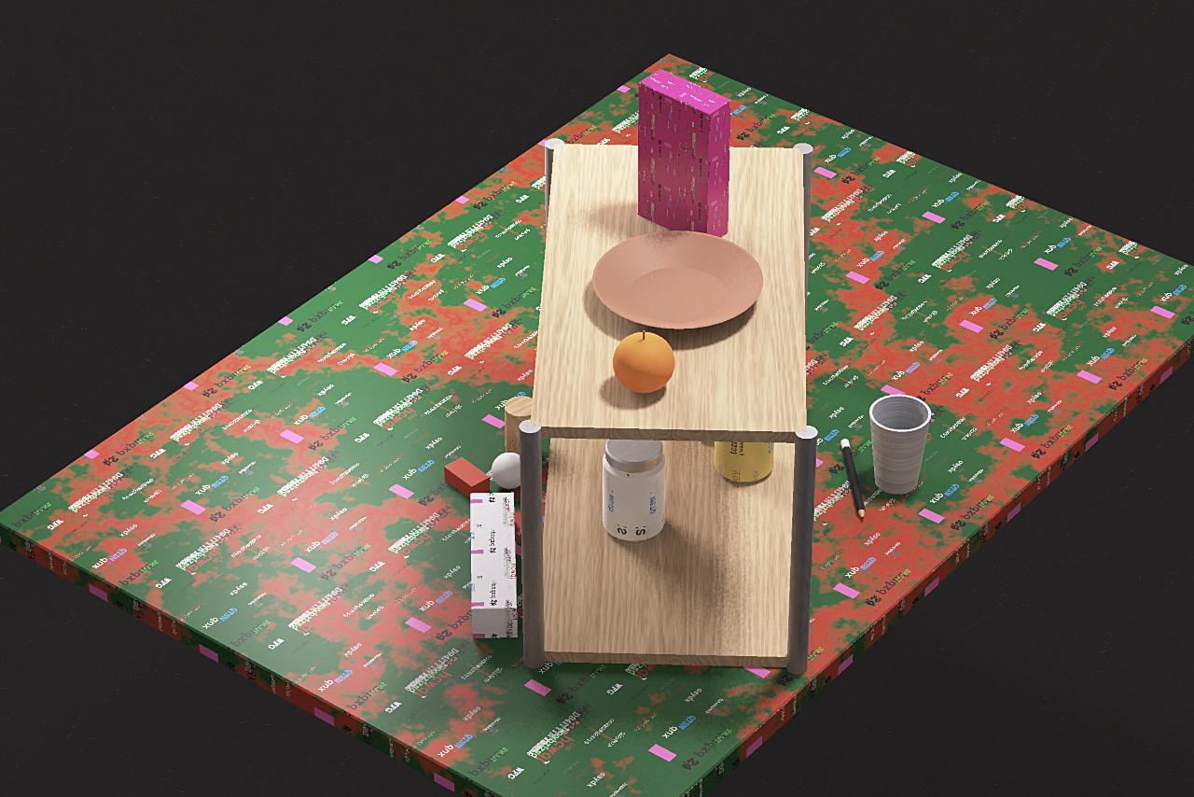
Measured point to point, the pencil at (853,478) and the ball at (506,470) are 0.38 meters apart.
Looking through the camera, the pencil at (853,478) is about 4.04 meters away.
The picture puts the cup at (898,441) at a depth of 3.98 meters.
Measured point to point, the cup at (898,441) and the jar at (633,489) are 0.30 meters apart.
